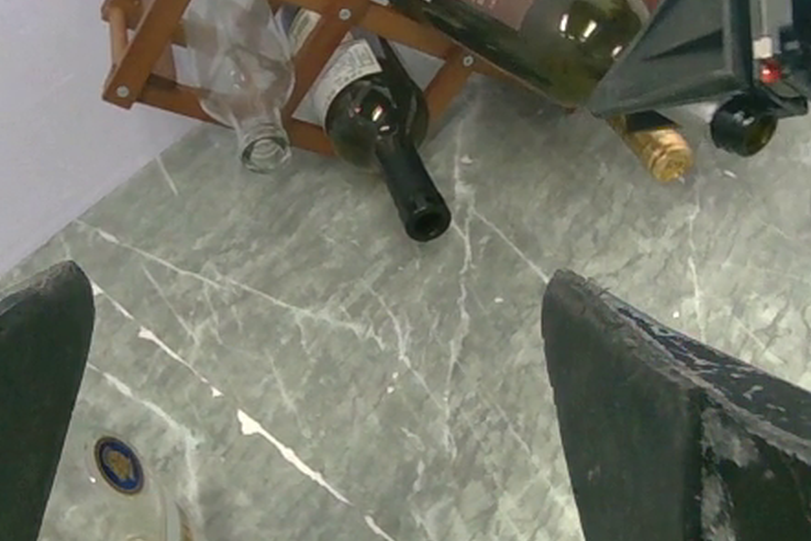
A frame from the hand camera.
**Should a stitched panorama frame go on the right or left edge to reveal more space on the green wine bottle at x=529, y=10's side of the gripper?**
Right

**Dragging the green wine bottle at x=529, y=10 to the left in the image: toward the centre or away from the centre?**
Toward the centre

